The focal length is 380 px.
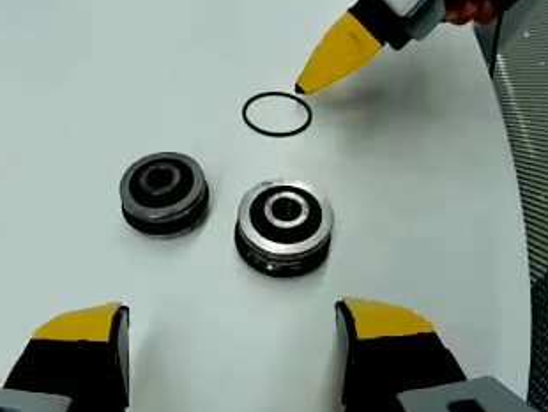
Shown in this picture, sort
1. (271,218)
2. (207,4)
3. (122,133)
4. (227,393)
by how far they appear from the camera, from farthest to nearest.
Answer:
(207,4), (122,133), (271,218), (227,393)

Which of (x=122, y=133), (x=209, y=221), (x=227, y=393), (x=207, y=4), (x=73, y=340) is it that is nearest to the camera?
(x=73, y=340)

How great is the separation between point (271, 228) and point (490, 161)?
0.154 m

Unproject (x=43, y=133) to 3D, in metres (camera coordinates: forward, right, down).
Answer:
(0.217, -0.157, -0.044)

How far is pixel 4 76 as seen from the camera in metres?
0.263

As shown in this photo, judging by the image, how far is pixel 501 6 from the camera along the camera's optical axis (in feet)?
0.668

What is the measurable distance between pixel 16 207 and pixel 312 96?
0.202 m

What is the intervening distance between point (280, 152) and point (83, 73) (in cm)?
18.2

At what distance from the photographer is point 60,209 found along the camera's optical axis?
0.594 ft

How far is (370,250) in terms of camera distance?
0.575ft

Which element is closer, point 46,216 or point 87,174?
point 46,216

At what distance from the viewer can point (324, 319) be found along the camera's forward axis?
154 millimetres

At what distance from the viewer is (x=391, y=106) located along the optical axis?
0.242 m

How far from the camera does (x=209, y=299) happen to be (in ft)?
0.518

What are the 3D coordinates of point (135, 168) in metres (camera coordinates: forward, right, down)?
(0.176, -0.069, -0.017)

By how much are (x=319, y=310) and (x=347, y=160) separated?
0.300 ft

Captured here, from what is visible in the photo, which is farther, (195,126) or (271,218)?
(195,126)

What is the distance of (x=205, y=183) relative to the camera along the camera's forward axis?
0.590 feet

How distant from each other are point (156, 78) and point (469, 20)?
0.232 meters

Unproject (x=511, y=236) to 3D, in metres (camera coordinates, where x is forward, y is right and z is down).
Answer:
(0.178, 0.131, 0.023)

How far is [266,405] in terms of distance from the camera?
131mm

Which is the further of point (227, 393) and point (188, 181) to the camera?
point (188, 181)

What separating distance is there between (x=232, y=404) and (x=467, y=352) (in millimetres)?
100
